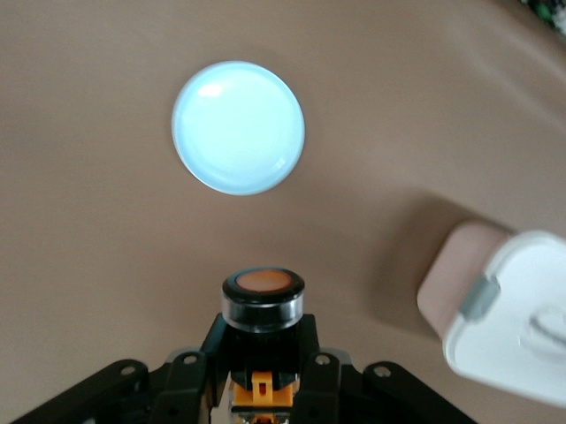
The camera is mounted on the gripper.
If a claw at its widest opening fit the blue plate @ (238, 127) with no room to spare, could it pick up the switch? Yes.
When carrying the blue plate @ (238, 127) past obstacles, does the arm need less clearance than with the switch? No.
